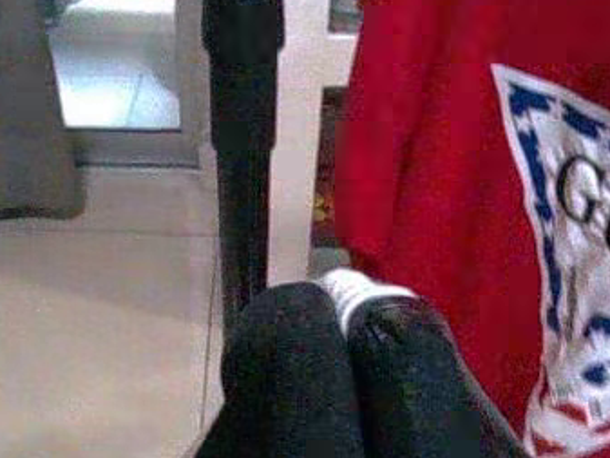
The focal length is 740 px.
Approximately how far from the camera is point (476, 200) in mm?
435

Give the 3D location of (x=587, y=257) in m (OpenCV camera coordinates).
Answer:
(0.149, 0.015, 0.393)

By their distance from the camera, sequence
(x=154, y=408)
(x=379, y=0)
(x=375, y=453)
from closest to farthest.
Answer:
(x=375, y=453), (x=379, y=0), (x=154, y=408)

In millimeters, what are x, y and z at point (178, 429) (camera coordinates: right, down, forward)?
(-173, 274, 988)

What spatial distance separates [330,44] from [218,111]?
0.535 metres

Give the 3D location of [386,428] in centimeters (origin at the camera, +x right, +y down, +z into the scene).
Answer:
(0.8, 1.9, 6.8)

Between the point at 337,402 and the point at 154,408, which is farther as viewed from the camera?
the point at 154,408

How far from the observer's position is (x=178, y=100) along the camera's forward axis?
138.3 cm

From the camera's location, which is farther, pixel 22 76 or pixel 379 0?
pixel 22 76

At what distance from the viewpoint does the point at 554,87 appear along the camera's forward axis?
377 mm

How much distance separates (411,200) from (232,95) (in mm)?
172

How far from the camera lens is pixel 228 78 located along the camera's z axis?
12.33 inches

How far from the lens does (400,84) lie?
434 mm

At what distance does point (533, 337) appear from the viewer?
17.31 inches

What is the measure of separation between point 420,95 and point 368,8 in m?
0.059

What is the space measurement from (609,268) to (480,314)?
0.093m

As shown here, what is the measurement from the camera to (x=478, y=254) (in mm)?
446

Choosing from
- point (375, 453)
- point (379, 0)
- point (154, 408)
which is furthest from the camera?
point (154, 408)

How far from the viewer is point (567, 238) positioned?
0.399 m

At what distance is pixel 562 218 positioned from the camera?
1.309ft

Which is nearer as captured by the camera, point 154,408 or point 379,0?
point 379,0

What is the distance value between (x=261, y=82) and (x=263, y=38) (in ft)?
0.062
